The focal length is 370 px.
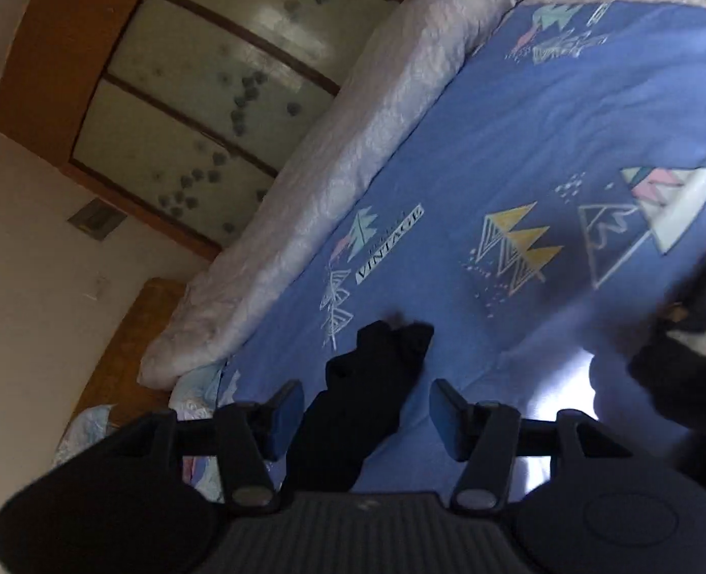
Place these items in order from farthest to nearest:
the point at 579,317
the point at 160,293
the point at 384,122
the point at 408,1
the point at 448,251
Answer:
the point at 160,293
the point at 408,1
the point at 384,122
the point at 448,251
the point at 579,317

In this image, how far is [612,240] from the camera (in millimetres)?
273

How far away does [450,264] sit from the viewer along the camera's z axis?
18.60 inches

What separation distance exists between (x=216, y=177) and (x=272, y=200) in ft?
3.051

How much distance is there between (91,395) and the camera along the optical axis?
1208mm

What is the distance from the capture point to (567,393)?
0.249 m

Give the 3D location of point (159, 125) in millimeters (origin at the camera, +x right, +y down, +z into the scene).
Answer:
(-1190, -993, 1948)

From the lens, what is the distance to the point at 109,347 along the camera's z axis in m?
1.438

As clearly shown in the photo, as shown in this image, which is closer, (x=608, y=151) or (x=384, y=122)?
(x=608, y=151)

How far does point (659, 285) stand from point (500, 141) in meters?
0.354

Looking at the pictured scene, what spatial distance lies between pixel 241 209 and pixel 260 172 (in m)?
0.278

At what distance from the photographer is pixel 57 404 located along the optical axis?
3.685 ft

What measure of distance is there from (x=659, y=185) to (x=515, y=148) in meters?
0.246

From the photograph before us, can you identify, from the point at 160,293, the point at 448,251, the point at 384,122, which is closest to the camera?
the point at 448,251

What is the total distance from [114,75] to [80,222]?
930mm

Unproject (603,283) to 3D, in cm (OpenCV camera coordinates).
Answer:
(20.7, -0.5, 26.5)

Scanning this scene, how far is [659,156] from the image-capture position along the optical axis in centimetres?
25.0

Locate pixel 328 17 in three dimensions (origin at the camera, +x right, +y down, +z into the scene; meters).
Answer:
(-0.147, -1.485, 1.693)

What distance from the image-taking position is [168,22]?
158.9cm

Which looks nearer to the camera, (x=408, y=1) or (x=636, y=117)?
(x=636, y=117)

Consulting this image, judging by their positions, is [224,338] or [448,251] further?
[224,338]

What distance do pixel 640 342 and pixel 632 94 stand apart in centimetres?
29.5

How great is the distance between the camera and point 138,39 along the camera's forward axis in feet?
5.297
